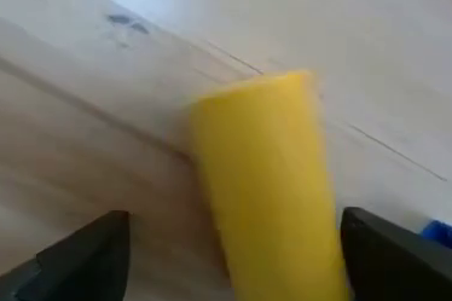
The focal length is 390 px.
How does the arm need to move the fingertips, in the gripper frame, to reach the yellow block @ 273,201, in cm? right by 0.7, up by 1.6, back by 1.5
